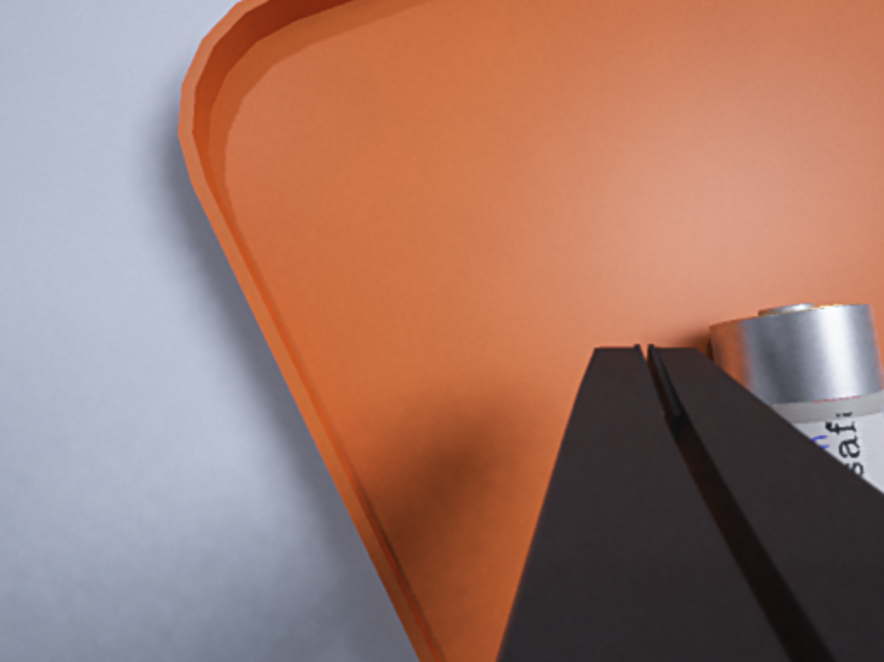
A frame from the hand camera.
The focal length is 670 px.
**Question:** left/right distance from the fingertips to the surface at [352, 436]
I need it in mm. No need to be exact. Return JSON. Use signs: + is right.
**Answer:** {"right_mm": -45}

**Question:** Please give the horizontal and the vertical move that line up the jaws with the surface at [715, 83]. I need it in mm. No need to be exact. Return JSON. Positive means right and up.
**Answer:** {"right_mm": 22, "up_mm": 29}

**Question:** Compute the left/right, up/down and forward/back components of the move to the surface at [604, 125], in the hand frame. I need it in mm. No need to be exact. Return JSON. Positive means right and up and forward.
**Answer:** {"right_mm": -1, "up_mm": 22, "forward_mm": 50}

**Question:** What is the separation between the fingertips and the tray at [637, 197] in mm? No need to be exact. Return JSON.
**Answer:** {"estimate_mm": 45}

**Question:** On the wrist camera, does the arm need to shift up or down to be pointed dead at the surface at [352, 436]? Return JSON.
**Answer:** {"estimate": "down"}

**Question:** Question for the scene: gripper goes 100 mm ahead in its facing direction — is the surface at [715, 83] still beyond it? Return JSON.
**Answer:** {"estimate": false}

**Question:** In the approach direction, what's the distance between the fingertips and the surface at [352, 436] in mm? No need to be exact. Return JSON.
**Answer:** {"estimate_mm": 11}

